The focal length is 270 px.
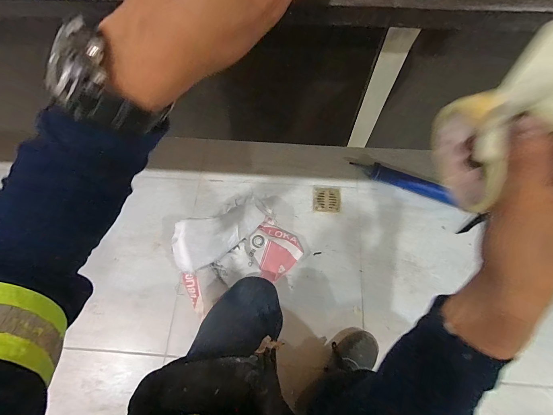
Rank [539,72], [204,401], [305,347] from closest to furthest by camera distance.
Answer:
[539,72], [204,401], [305,347]

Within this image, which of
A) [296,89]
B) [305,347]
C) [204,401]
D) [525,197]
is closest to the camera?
[525,197]

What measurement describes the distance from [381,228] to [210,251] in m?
0.585

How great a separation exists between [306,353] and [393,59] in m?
0.828

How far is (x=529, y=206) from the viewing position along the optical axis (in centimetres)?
16.6

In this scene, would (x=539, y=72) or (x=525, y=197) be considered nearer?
(x=539, y=72)

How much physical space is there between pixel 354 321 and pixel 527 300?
2.396ft

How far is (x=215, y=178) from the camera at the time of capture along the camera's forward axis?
107.9cm

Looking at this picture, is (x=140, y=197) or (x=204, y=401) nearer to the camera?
(x=204, y=401)

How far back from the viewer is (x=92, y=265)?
931 mm

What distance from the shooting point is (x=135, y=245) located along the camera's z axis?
38.83 inches

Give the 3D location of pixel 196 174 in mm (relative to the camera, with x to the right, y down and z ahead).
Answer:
(-316, -130, 1072)

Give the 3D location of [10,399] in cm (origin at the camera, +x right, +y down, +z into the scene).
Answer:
(-19.1, 13.7, 19.5)

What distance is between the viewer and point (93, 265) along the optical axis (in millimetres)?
930

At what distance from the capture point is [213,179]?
1.073 m

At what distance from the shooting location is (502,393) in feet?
3.562

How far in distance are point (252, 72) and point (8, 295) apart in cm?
31.1

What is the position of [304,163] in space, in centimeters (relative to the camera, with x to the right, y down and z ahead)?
(11.5, -18.1, 111.4)

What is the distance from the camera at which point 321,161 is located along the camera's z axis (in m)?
1.091

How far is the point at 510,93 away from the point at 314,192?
2.899 ft

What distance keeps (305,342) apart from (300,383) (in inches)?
4.33

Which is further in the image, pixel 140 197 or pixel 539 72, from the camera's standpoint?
pixel 140 197

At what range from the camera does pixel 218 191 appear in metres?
1.047
